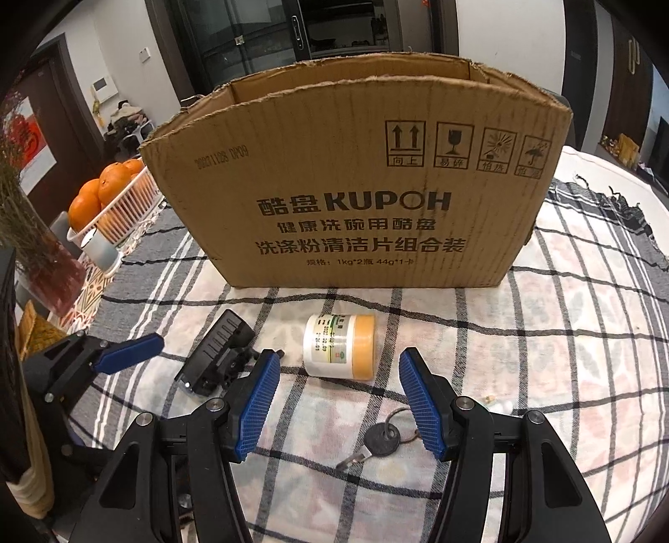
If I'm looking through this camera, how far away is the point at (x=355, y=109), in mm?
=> 84
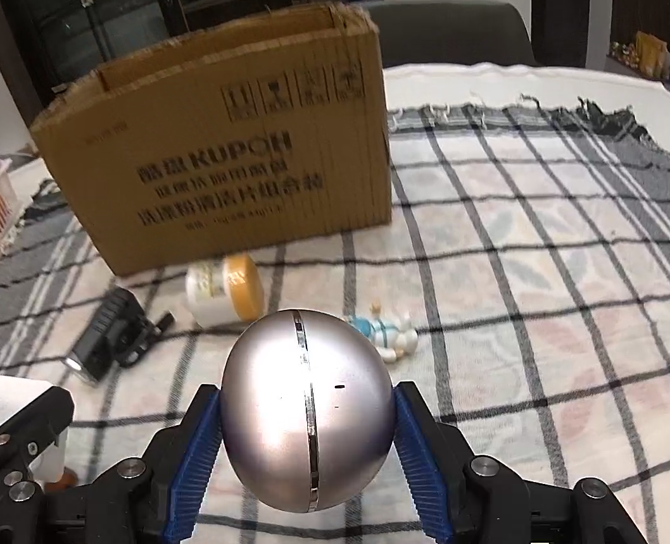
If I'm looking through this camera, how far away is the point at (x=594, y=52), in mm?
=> 1987
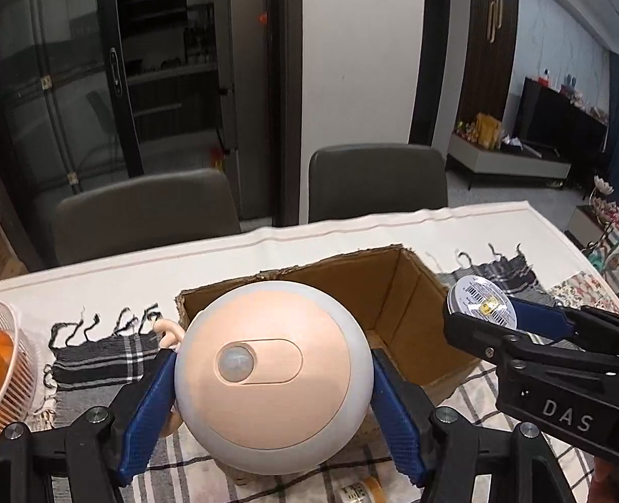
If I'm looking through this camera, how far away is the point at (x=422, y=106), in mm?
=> 2823
